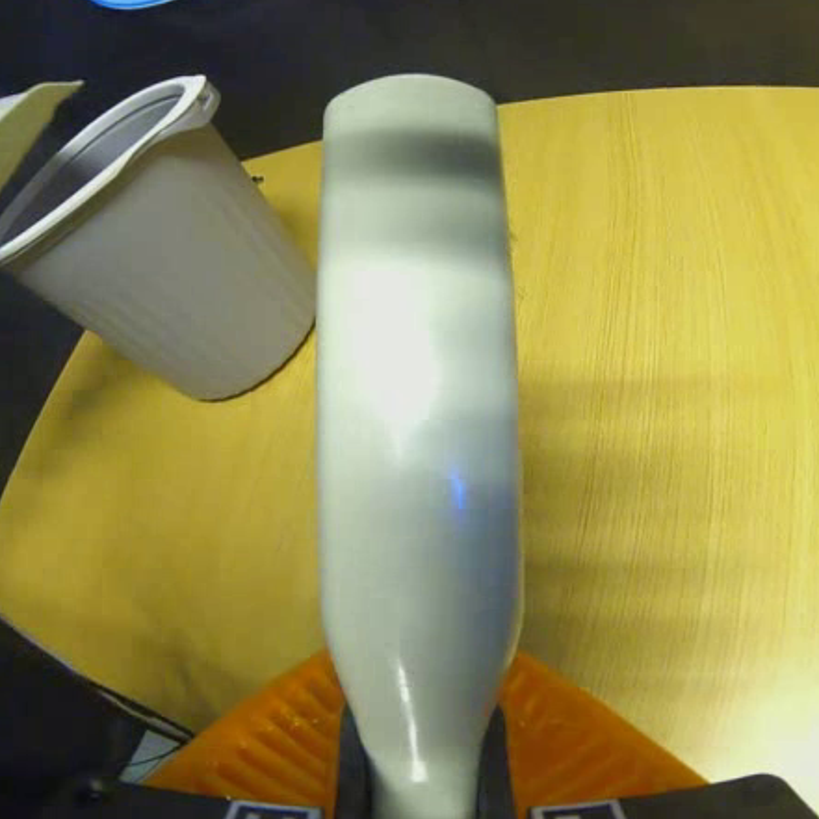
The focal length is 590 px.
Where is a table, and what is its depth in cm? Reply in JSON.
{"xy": [790, 442], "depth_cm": 28.1}
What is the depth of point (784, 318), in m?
0.320
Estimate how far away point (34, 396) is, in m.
0.691
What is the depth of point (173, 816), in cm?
6.2
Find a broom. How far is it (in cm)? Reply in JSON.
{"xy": [415, 442], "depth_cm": 9.8}
